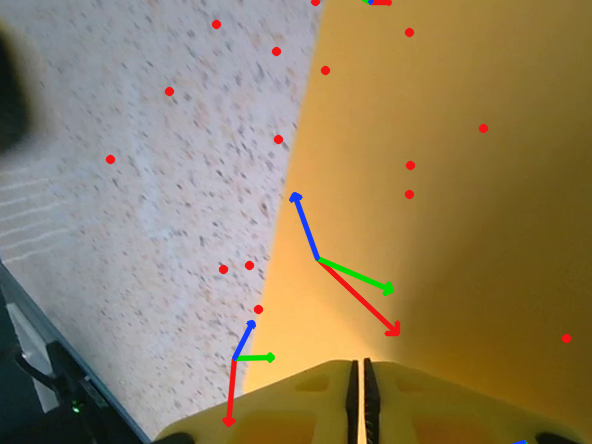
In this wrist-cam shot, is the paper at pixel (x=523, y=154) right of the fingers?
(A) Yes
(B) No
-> (A)
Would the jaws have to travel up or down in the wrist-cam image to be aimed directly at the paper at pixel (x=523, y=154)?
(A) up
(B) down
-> (A)
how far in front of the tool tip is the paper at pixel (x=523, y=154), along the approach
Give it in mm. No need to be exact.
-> 10 mm.
